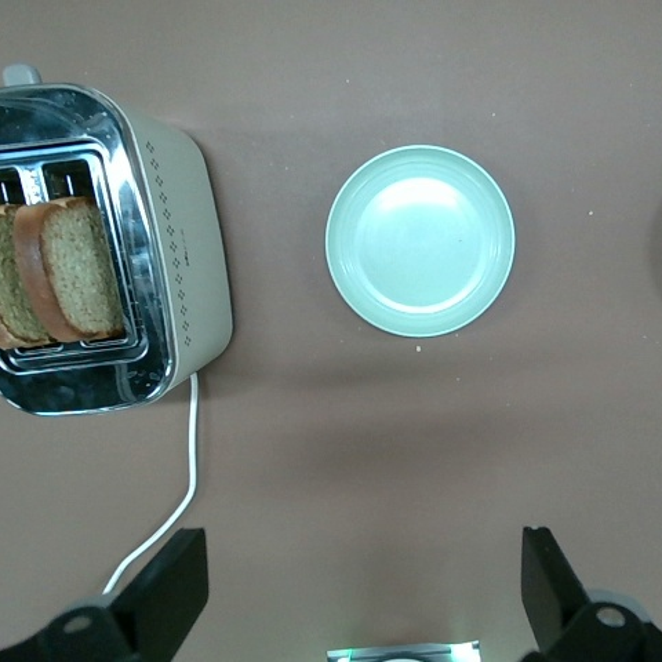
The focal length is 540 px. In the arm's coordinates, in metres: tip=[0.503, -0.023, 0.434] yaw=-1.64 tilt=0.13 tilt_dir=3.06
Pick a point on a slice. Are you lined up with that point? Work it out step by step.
Slice: pixel (62, 255)
Spot straight below the gripper: (391, 307)
Error right in the picture ~ -0.228 m
Error up in the picture ~ 0.074 m
Picture right, in the arm's axes = (cos(yaw), sin(yaw)) = (cos(-1.64), sin(-1.64)) = (-0.069, -0.998)
Picture up, in the arm's axes = (-sin(yaw), cos(yaw)) = (0.998, -0.069)
Move = error right * picture right + error up * picture up = -0.228 * (-0.069, -0.998) + 0.074 * (0.998, -0.069) = (0.090, 0.222) m
Goal = tip + move = (0.503, -0.023) + (0.090, 0.222) = (0.593, 0.199) m
Length of the move = sqrt(0.090**2 + 0.222**2) = 0.240 m
Lined up (within 0.02 m)? 0.240 >= 0.02, so no
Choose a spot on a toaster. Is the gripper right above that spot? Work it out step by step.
Toaster: pixel (35, 141)
Spot straight below the gripper: (391, 307)
Error right in the picture ~ -0.252 m
Error up in the picture ~ 0.156 m
Picture right, in the arm's axes = (cos(yaw), sin(yaw)) = (cos(-1.64), sin(-1.64)) = (-0.069, -0.998)
Picture up, in the arm's axes = (-sin(yaw), cos(yaw)) = (0.998, -0.069)
Move = error right * picture right + error up * picture up = -0.252 * (-0.069, -0.998) + 0.156 * (0.998, -0.069) = (0.173, 0.241) m
Goal = tip + move = (0.503, -0.023) + (0.173, 0.241) = (0.676, 0.218) m
Length of the move = sqrt(0.173**2 + 0.241**2) = 0.297 m
Lined up (within 0.02 m)? 0.297 >= 0.02, so no
